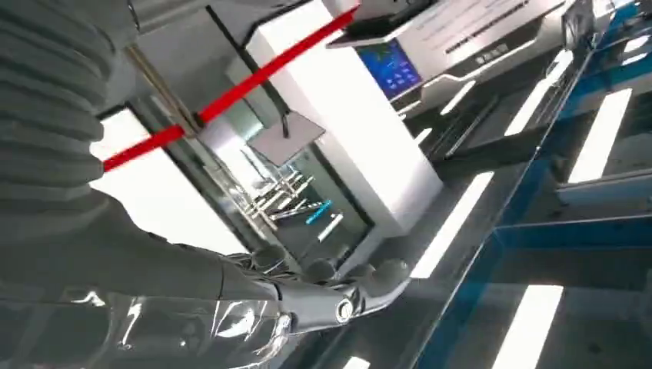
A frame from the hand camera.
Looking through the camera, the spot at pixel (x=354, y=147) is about 369 centimetres away.
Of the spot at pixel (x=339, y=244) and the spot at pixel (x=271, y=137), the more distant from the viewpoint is the spot at pixel (x=339, y=244).
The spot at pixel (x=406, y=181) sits 402 centimetres from the camera.
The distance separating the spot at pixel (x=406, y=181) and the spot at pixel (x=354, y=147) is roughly 82 centimetres.
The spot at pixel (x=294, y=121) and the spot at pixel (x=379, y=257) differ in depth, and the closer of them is the spot at pixel (x=294, y=121).
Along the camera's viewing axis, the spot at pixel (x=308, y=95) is 346 centimetres out.
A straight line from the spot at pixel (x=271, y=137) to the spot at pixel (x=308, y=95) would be 208 centimetres long.
